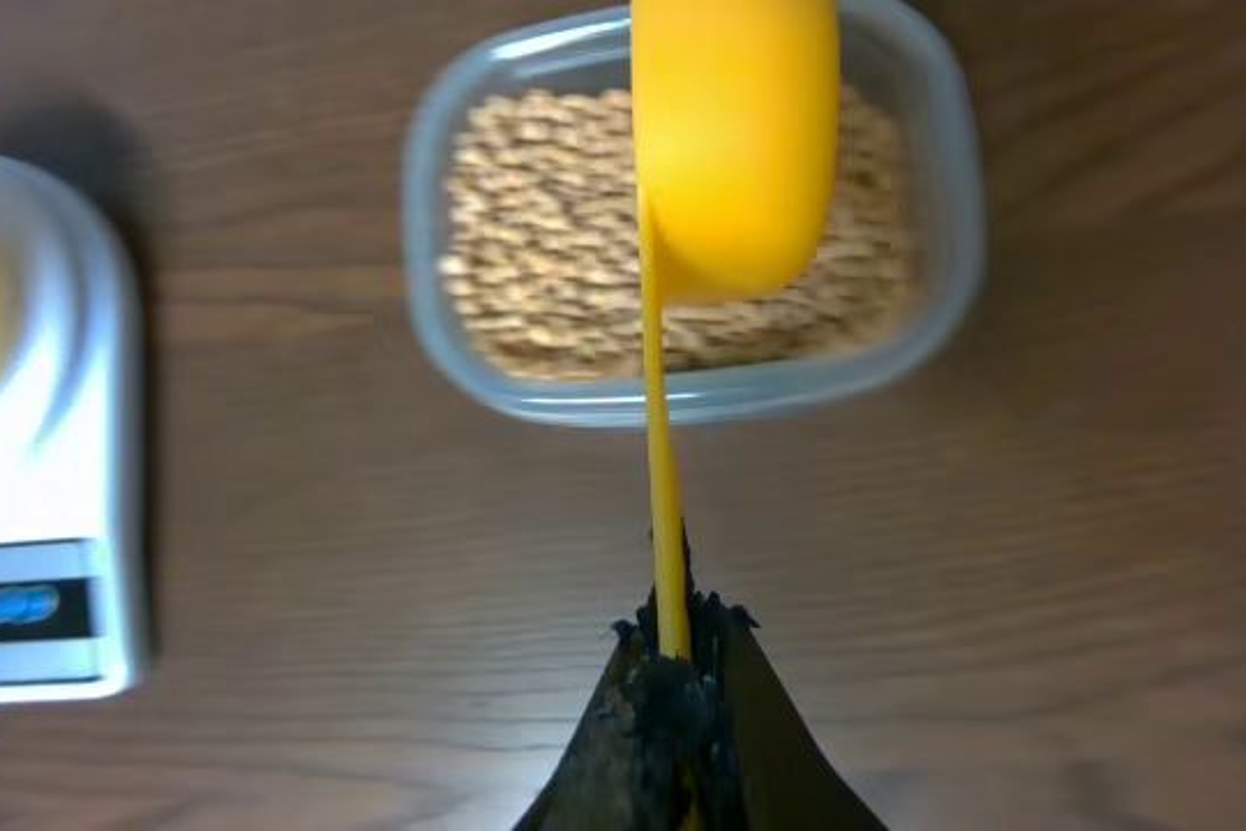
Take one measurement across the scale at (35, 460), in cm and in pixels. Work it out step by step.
Physical size ≈ 20.6 cm
Opposite edges: (39, 171), (39, 700)
Size in pixels = 700 − 171 = 529 px
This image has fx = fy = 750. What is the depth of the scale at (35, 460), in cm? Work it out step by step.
Depth = focal length × physical size ÷ size in pixels = 750 × 20.6 ÷ 529 = 29.2 cm
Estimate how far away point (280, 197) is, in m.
0.31
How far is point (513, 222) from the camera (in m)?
0.23
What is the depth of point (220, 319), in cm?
30.5
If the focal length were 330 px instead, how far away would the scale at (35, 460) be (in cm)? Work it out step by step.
Depth = focal length × physical size ÷ size in pixels = 330 × 20.6 ÷ 529 = 12.9 cm
